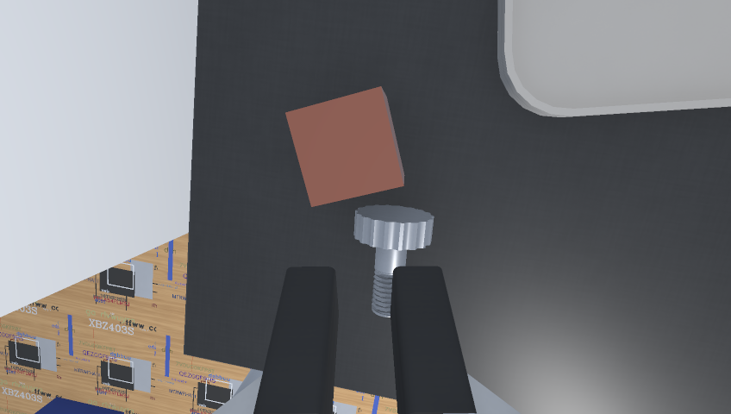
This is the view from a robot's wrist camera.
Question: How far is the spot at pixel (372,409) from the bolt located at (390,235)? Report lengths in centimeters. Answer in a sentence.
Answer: It comes to 118.3 cm.

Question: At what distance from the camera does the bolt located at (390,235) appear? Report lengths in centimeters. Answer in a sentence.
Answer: It's about 15.7 cm away.

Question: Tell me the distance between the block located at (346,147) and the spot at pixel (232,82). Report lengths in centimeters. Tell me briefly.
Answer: roughly 8.6 cm

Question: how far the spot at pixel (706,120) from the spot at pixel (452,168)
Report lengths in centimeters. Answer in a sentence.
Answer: It comes to 11.8 cm.

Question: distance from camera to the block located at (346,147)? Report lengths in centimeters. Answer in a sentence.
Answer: It's about 14.7 cm away.

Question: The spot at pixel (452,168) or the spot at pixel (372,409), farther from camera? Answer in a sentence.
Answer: The spot at pixel (372,409) sits farther back.

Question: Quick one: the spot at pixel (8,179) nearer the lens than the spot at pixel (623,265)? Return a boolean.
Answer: False

